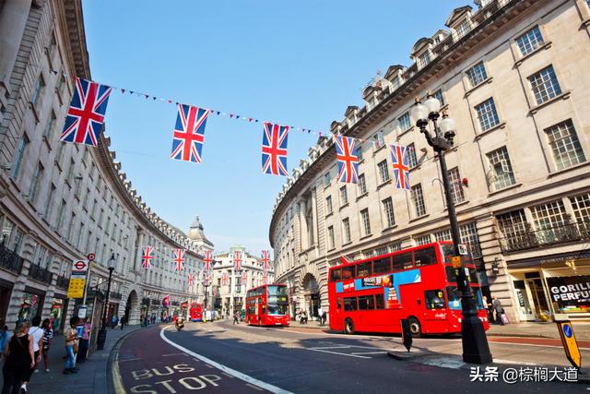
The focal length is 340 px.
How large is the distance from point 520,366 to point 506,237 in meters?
14.1

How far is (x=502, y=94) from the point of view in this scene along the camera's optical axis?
20781 millimetres

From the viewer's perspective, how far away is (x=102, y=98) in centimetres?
1395

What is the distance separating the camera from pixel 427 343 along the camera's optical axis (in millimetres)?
13695

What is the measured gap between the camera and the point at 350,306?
21.5 meters

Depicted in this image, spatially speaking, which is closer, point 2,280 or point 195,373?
point 195,373

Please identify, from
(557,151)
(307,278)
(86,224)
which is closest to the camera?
(557,151)

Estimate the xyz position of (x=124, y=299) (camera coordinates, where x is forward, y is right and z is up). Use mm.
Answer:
(48500, -24594, -14796)

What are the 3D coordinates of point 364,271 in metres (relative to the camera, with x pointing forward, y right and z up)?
(20.56, 4.27, -4.58)

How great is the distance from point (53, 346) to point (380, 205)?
24.6 meters

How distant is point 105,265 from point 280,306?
21608 mm

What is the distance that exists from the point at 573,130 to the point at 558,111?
132 cm

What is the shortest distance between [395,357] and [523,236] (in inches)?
523

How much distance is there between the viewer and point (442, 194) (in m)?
23.5

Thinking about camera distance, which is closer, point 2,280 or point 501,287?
point 2,280

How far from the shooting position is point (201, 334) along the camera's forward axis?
25922 millimetres

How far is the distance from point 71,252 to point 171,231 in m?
49.8

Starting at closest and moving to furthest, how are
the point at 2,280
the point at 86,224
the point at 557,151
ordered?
the point at 2,280, the point at 557,151, the point at 86,224

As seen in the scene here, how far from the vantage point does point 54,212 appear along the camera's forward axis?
22969 mm

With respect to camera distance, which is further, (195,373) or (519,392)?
(195,373)

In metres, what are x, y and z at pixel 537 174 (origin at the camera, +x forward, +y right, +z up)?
(18.39, 13.32, 1.21)

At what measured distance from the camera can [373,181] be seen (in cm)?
3069

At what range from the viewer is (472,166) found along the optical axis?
22.0 meters
